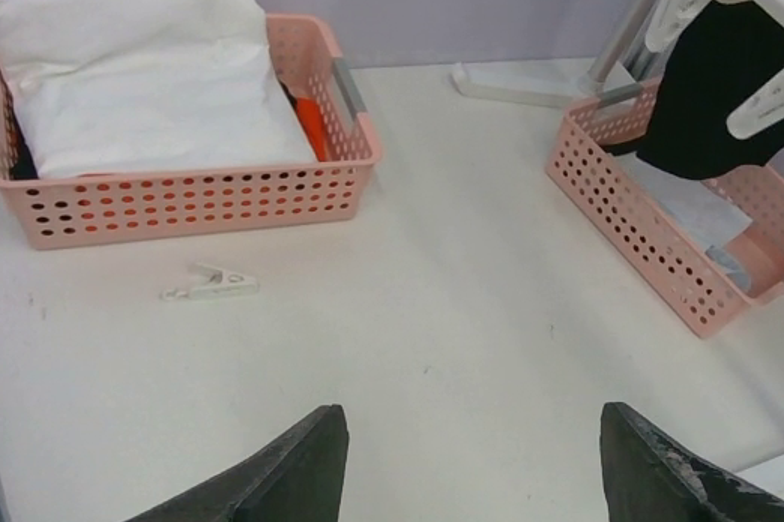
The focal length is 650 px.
The white clip at pixel 230,282 sideways from the fingers: how far?
A. 20.6 cm to the right B. 20.6 cm to the left
-> B
Teleop check — nudging the hand 50 cm forward, would it still be short of the white clip at pixel 230,282?
A. No B. Yes
-> A
